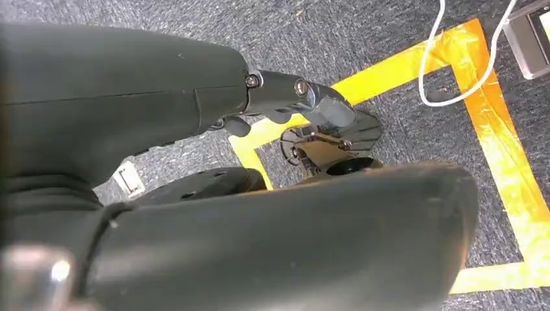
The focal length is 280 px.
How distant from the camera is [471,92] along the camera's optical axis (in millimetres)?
215

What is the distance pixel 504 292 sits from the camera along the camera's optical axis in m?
0.252

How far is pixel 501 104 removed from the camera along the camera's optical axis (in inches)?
8.29

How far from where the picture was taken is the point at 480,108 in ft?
0.709

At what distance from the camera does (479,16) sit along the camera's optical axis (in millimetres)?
199

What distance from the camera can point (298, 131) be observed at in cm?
26.8

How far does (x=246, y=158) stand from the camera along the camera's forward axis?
0.307 meters

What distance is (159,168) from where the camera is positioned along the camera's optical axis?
0.362 metres

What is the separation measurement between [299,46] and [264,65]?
0.038 meters

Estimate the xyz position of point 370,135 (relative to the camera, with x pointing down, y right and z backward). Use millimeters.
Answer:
(-20, 85, -249)

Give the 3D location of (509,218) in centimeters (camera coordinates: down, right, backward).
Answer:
(5.1, 19.6, -23.2)

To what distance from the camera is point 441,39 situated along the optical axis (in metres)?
0.211

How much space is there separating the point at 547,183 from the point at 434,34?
14.3 centimetres

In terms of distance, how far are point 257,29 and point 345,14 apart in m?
0.080

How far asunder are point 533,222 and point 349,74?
0.193 metres

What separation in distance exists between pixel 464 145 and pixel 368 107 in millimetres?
82

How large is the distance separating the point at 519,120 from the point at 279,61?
19.7cm

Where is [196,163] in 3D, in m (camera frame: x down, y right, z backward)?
(0.007, -0.093, -0.336)
